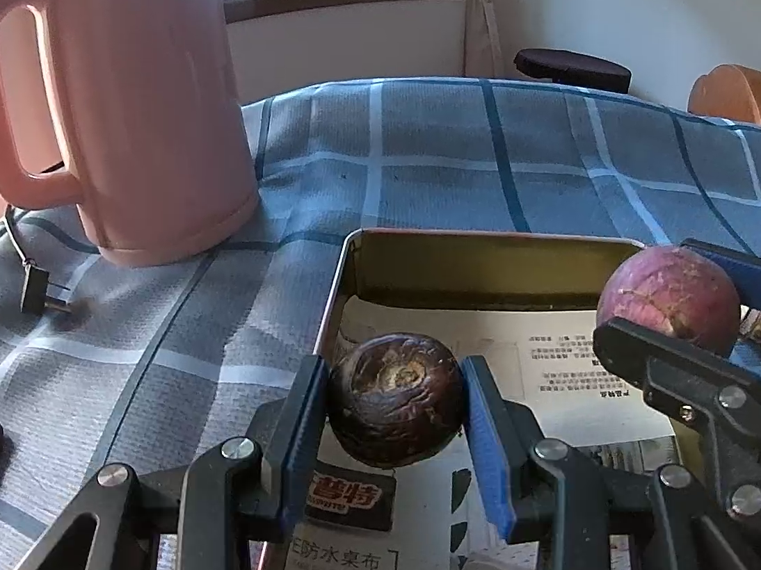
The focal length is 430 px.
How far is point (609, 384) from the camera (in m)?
0.17
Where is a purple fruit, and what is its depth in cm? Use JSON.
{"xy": [668, 296], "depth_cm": 10.2}
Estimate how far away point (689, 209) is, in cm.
30.1
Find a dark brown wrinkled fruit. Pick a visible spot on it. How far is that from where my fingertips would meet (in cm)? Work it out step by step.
Where the fingertips would meet: at (388, 368), depth ≈ 13.1 cm
Dark brown wrinkled fruit: at (394, 398), depth ≈ 10.3 cm
Forward = object depth - fingertip depth = 10.3 - 13.1 = -2.8 cm
Right of the fingertips ≈ 0.2 cm
Down from the fingertips ≈ 0.1 cm
Total distance = sqrt(forward^2 + right^2 + down^2) = sqrt((-2.8)^2 + 0.2^2 + 0.1^2) = 2.8 cm
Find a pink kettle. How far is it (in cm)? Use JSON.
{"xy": [135, 84], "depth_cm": 20.1}
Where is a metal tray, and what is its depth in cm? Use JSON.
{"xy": [490, 242], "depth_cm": 19.8}
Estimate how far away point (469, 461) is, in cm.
14.8
